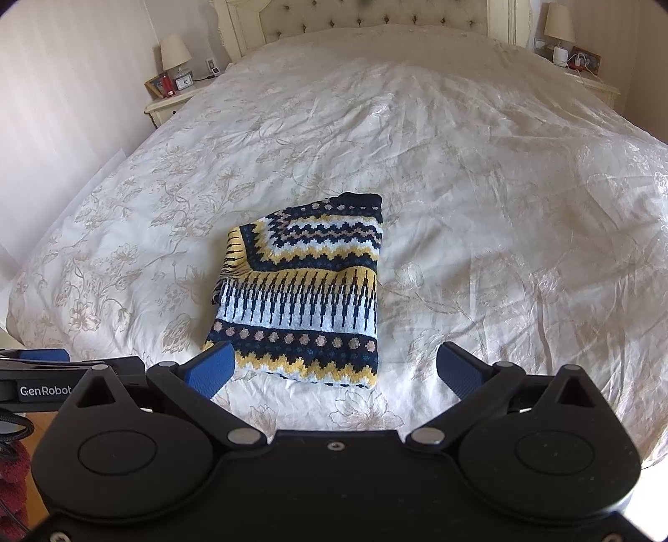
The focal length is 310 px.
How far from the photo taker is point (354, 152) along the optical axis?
23.00 inches

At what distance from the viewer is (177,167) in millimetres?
679

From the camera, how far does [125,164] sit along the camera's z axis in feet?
2.452

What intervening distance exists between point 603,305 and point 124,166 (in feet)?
3.682

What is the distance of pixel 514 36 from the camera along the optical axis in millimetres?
1170

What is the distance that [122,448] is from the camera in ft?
0.141

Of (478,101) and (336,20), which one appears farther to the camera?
(336,20)

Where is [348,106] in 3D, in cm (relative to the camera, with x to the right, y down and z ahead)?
(2.8, -45.9, 76.3)

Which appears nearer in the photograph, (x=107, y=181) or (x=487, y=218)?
(x=487, y=218)

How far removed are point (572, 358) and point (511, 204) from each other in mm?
263

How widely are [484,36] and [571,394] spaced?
6.078 ft

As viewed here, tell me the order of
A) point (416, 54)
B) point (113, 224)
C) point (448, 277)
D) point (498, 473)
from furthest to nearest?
1. point (416, 54)
2. point (113, 224)
3. point (448, 277)
4. point (498, 473)

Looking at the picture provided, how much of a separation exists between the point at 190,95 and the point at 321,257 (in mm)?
1715

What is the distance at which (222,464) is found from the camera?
4.8 centimetres

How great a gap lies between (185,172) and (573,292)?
0.786m

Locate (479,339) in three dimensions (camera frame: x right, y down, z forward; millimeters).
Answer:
(154, 72, 312)

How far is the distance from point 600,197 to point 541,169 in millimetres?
117

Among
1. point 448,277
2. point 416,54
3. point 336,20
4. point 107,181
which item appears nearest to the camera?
point 448,277

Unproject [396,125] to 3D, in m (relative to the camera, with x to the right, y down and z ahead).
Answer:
(0.131, -0.338, 0.641)

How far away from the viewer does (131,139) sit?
1.471 metres

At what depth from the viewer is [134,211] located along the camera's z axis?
1.869ft

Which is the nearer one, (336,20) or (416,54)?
(416,54)

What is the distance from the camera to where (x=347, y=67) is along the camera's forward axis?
1.011m
